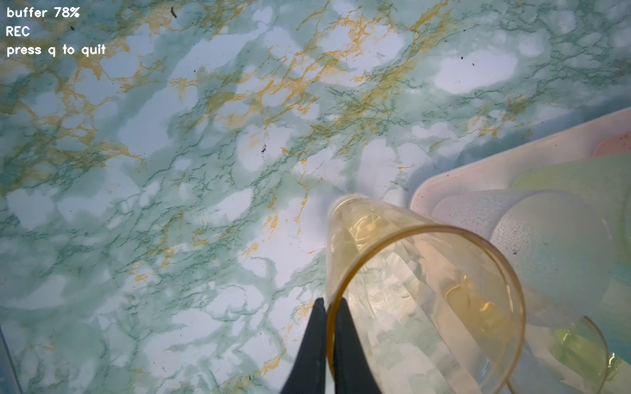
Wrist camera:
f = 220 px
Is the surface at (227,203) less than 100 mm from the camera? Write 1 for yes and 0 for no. 0
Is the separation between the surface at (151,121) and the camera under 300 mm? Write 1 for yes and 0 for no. 1
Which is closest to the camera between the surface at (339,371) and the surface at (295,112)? The surface at (339,371).
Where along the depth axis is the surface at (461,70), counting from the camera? 226 mm.
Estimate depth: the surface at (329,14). 224 mm.
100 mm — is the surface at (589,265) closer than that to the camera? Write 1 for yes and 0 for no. 0
